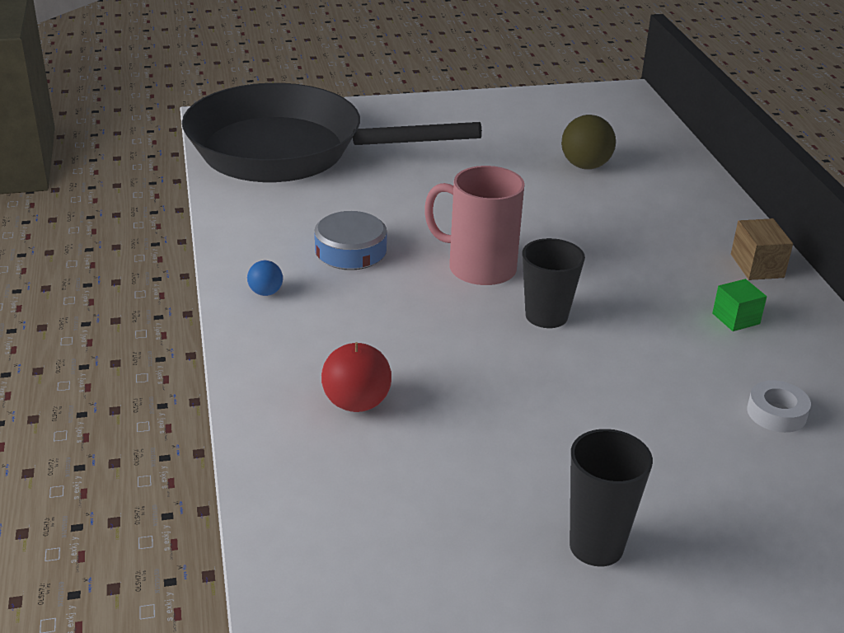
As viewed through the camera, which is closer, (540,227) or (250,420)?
(250,420)

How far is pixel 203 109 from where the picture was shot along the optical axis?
159.9 cm

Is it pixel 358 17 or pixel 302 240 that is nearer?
pixel 302 240

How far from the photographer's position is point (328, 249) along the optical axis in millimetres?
1326

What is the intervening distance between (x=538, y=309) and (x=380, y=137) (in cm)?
41.0

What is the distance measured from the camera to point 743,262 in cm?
135.7

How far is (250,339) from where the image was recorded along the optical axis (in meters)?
1.222

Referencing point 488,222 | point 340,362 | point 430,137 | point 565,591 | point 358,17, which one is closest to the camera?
point 565,591

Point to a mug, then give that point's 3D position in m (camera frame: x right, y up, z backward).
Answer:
(482, 223), at (0.067, 0.103, -1.274)

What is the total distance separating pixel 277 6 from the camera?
4525mm

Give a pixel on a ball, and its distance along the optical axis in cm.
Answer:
(588,142), 151.2 cm

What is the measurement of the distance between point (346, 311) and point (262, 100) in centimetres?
50.9

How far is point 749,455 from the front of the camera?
109.4 cm

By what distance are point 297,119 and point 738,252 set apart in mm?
658

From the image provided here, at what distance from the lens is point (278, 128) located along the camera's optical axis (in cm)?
162.7

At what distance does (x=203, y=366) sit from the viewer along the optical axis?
2.632 metres

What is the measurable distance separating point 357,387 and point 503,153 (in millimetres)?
607

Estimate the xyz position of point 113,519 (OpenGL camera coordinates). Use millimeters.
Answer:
(-598, -394, -2229)

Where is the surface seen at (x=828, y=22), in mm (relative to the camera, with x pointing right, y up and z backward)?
(1613, 1166, -4561)
